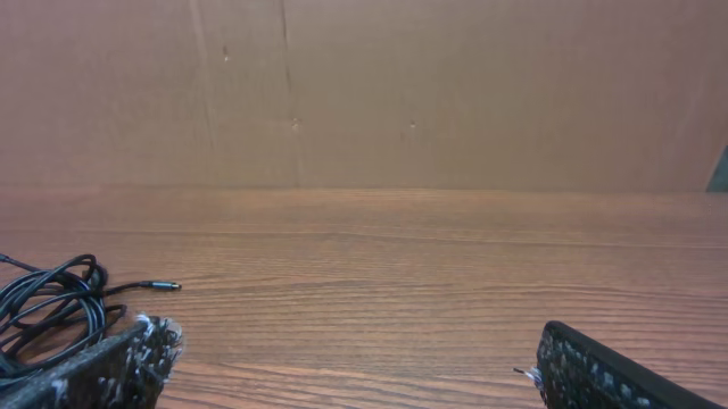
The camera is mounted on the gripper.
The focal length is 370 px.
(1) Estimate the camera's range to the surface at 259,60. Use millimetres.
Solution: 572 millimetres
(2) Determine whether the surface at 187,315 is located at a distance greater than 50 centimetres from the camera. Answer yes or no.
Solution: no
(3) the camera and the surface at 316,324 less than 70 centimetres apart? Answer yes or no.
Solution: yes
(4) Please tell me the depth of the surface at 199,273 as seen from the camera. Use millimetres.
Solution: 431 millimetres
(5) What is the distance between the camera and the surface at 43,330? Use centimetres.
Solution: 34.7 centimetres
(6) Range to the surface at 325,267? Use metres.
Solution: 0.435 metres
